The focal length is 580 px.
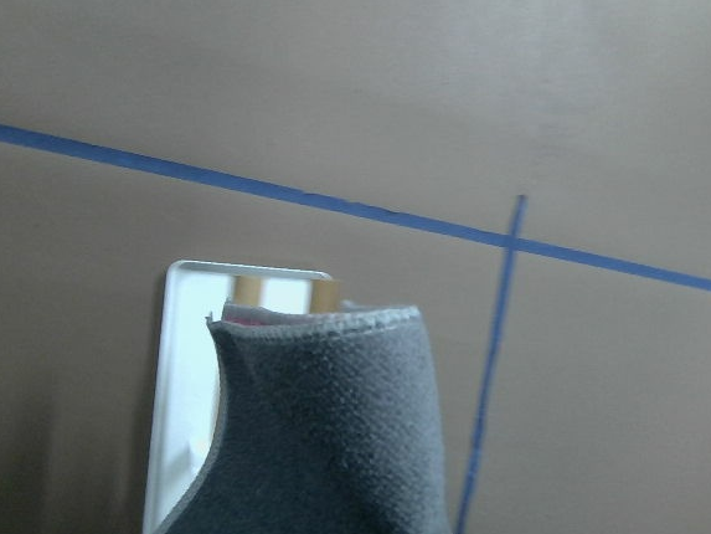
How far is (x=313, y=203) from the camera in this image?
40.0cm

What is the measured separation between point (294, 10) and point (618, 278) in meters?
0.328

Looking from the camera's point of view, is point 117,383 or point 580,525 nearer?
point 117,383

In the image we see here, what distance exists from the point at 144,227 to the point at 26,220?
66 millimetres

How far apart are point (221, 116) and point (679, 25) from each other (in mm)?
394

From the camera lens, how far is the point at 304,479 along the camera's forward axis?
0.152m

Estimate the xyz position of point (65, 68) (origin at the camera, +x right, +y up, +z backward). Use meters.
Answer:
(-0.175, 0.120, -0.354)

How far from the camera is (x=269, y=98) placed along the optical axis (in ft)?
1.281

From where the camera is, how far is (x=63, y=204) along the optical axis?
0.356m

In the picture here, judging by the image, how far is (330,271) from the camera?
0.405 metres

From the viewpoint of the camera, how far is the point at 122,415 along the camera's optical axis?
0.367 m

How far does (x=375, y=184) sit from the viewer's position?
413 mm

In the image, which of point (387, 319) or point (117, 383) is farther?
point (117, 383)

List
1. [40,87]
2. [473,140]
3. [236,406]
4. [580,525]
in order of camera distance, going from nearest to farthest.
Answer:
[236,406]
[40,87]
[473,140]
[580,525]

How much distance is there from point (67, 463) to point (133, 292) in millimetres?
112

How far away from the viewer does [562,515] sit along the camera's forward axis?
464 mm

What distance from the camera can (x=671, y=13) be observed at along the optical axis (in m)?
0.485

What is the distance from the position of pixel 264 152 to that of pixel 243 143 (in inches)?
0.58

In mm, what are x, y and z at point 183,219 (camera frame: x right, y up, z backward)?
(-111, 31, -376)

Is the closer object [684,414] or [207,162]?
[207,162]

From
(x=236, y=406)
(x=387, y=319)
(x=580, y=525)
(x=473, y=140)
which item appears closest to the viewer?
(x=387, y=319)

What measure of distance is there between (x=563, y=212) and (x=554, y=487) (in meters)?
0.222

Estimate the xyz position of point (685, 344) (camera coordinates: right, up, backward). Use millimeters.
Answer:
(289, -68, -497)
